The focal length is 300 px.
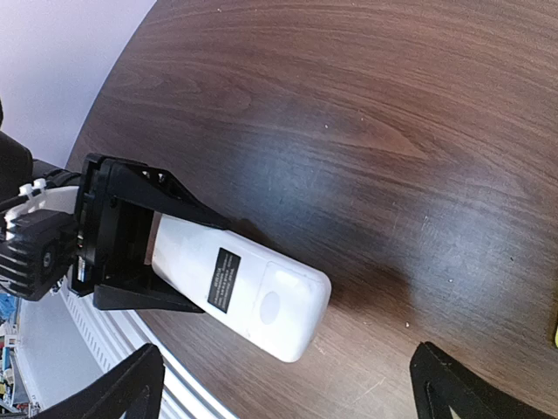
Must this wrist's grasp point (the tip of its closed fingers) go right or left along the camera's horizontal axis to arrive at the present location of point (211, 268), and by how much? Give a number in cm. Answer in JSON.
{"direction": "left", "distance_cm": 4.5}

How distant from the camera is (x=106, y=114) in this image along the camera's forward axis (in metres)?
0.46

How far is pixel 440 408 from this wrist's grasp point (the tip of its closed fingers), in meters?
0.06

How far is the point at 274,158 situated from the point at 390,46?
0.495ft

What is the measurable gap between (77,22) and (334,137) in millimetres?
629

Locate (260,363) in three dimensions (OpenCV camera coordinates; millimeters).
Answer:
(-19, 130, 225)

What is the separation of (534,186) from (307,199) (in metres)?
0.18

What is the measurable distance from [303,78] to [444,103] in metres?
0.13

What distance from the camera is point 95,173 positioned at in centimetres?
16.3

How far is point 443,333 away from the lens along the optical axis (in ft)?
0.55

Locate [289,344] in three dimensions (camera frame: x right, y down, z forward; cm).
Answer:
(0.3, 7.1, 14.3)

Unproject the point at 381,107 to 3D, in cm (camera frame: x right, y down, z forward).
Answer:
(8.0, -8.2, 22.4)

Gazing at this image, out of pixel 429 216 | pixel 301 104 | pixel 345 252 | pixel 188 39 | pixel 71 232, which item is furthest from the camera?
pixel 188 39

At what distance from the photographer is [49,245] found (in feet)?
0.36

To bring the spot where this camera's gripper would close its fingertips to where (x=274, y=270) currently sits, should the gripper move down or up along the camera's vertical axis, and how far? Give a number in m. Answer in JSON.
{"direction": "up", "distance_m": 0.022}

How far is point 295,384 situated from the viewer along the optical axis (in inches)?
8.15

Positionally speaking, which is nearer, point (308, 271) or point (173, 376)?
point (308, 271)

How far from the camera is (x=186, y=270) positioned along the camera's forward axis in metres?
0.18

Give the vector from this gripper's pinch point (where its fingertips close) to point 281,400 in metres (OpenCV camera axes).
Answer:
(-0.003, 0.103, 0.116)

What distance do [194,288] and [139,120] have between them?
0.32 m

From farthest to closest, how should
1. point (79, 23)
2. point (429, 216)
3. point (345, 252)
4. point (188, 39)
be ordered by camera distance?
point (79, 23) > point (188, 39) > point (345, 252) > point (429, 216)

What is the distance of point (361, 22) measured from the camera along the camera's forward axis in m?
0.25

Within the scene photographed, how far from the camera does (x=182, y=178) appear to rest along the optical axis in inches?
12.27

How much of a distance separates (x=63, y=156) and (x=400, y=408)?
70.6 cm

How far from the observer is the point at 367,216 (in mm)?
212

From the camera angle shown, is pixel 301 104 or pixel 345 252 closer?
pixel 345 252

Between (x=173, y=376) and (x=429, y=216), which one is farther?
(x=173, y=376)
